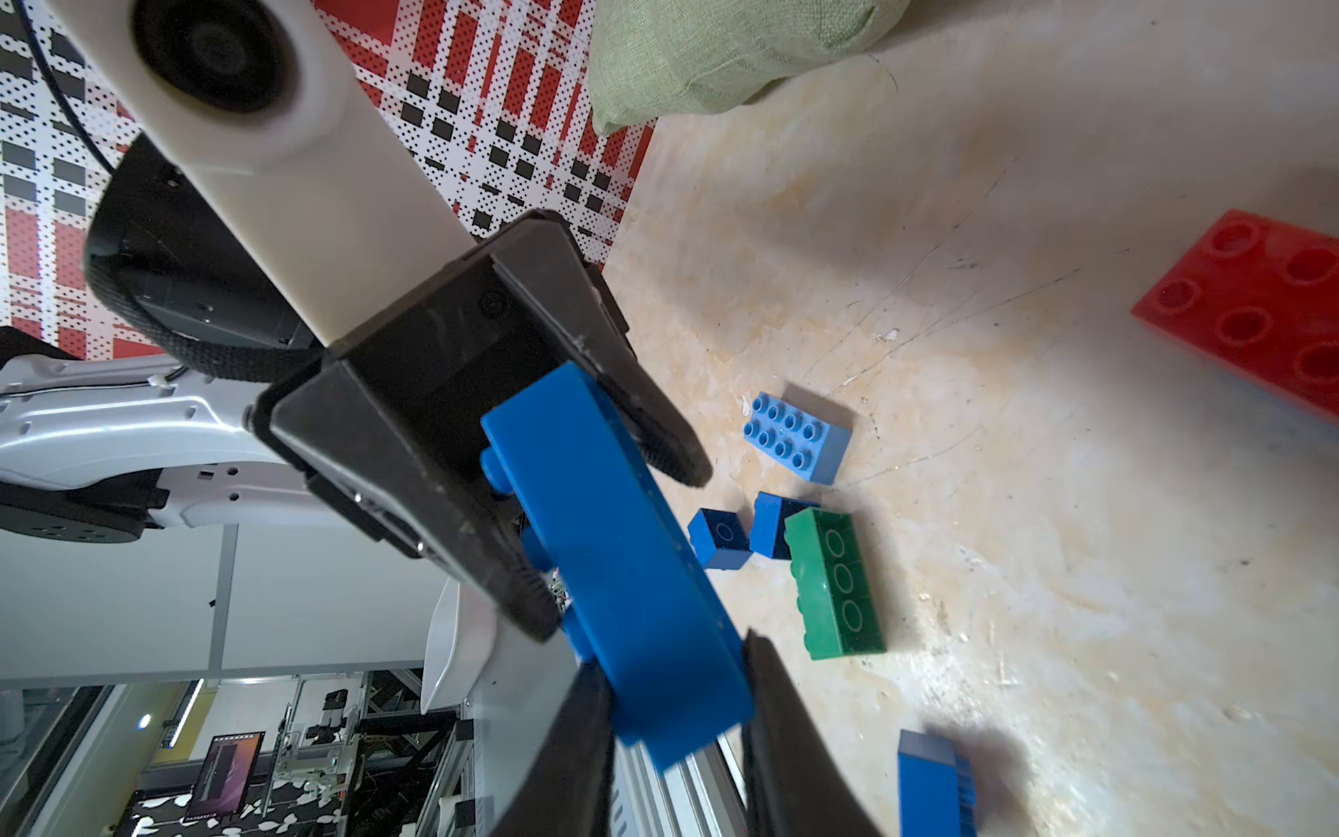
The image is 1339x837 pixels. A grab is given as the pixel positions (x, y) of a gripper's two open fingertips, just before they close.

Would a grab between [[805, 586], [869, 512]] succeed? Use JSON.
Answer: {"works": true}

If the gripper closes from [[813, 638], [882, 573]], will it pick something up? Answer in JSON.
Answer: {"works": true}

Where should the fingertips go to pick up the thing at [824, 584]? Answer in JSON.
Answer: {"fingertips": [[781, 594], [872, 495]]}

